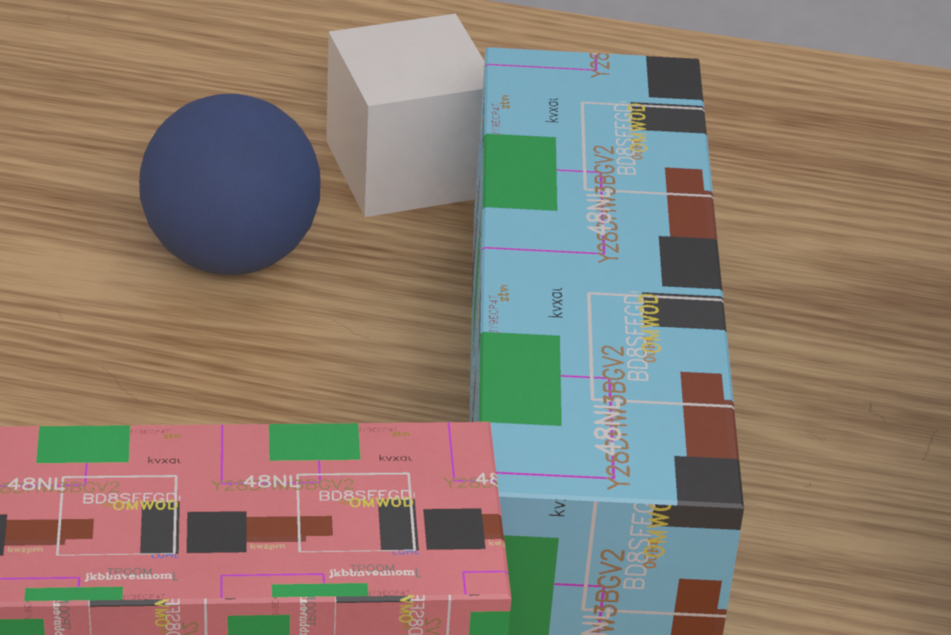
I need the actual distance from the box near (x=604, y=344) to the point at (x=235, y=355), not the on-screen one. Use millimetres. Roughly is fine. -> 142
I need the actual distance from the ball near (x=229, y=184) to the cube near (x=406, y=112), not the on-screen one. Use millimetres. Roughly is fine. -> 73
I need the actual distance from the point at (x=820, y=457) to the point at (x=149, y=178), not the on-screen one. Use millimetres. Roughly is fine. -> 221
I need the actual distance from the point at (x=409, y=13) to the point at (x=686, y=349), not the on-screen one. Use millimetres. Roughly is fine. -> 286
